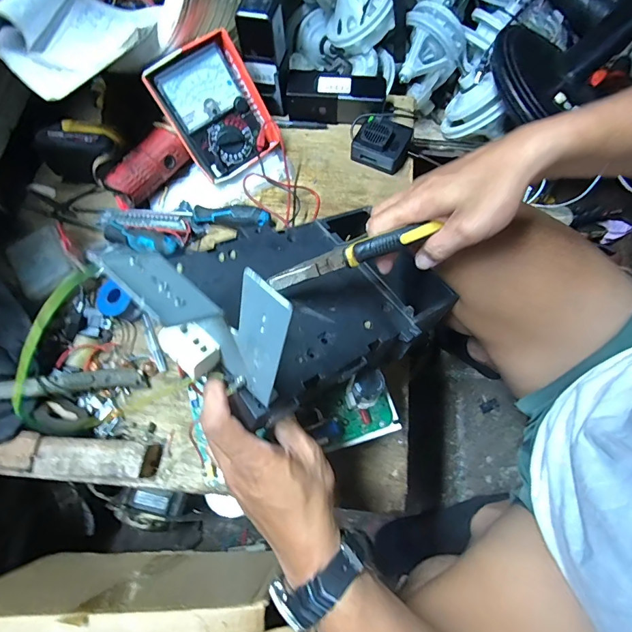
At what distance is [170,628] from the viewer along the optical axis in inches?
14.44

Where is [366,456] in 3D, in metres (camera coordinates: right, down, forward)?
(0.061, 0.169, 0.465)

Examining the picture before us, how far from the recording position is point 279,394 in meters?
0.296

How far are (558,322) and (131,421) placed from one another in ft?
1.696

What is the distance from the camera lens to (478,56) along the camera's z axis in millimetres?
759

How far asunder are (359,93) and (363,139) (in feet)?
0.282

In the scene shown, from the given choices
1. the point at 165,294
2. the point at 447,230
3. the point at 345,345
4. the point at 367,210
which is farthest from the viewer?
the point at 367,210

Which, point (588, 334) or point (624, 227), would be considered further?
point (624, 227)

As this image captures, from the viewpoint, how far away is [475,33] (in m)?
0.725

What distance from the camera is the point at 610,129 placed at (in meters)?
0.273

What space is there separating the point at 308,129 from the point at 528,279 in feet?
1.426

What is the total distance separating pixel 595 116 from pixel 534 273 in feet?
0.541

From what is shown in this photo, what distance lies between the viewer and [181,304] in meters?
0.228

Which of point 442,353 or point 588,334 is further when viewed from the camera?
point 442,353

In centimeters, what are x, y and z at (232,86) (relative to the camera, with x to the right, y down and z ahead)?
(-11.8, -32.6, 54.2)

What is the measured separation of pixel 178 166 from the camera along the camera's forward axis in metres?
0.588

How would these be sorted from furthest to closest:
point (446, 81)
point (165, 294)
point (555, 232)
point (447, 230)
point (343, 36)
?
point (446, 81), point (343, 36), point (555, 232), point (447, 230), point (165, 294)

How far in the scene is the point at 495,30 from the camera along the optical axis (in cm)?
70.8

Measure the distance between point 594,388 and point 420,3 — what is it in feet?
2.446

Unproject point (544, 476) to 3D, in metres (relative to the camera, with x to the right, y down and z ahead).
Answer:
(0.242, 0.169, 0.404)

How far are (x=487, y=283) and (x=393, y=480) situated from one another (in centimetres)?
25.3

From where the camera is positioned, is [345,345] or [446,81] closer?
[345,345]

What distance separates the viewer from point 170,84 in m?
0.513
